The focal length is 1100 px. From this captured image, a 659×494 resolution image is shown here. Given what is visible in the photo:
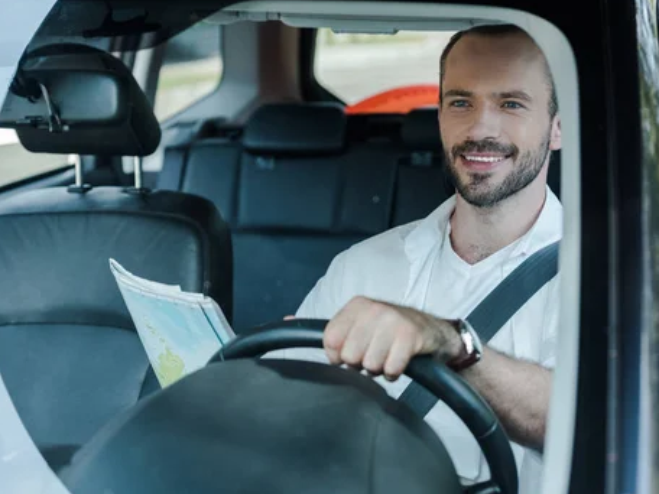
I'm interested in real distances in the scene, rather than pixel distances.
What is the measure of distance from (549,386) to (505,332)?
1.70 feet

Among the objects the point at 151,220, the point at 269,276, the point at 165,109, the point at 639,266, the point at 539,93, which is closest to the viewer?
the point at 639,266

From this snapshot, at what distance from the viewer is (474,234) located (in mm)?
1906

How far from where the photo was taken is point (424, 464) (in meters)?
1.09

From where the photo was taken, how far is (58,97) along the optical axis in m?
1.93

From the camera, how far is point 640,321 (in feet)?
3.46

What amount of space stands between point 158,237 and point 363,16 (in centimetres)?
102

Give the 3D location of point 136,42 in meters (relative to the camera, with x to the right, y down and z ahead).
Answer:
(-0.34, -0.36, 1.94)

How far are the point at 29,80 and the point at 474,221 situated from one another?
785 mm

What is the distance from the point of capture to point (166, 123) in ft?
14.3

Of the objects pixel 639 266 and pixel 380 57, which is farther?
pixel 380 57

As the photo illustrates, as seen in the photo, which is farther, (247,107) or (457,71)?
(247,107)

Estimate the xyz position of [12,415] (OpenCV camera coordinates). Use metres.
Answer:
(-0.43, 0.23, 1.48)

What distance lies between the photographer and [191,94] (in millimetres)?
4574

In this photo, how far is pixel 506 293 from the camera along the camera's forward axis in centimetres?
169

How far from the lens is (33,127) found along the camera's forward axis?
6.44 ft

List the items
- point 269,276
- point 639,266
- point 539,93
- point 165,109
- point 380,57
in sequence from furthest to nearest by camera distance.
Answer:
point 380,57 → point 165,109 → point 269,276 → point 539,93 → point 639,266

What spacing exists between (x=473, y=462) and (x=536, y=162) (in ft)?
2.08

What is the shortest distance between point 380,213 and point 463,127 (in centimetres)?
162

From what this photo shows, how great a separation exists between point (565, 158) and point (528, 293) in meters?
0.56

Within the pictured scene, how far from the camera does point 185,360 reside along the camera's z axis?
4.93 feet

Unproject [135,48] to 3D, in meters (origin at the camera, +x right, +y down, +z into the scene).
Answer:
(-0.39, -0.40, 2.19)

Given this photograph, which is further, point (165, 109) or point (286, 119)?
point (165, 109)
